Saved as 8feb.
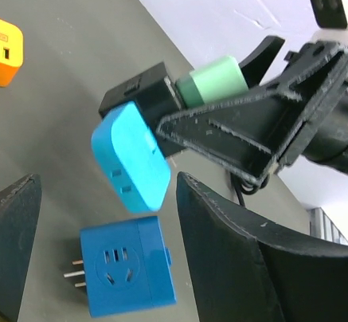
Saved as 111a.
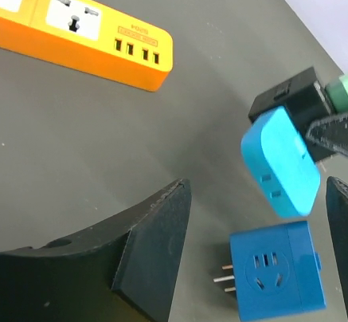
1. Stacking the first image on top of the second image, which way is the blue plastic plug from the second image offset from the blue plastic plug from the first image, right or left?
right
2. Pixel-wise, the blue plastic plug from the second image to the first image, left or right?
left
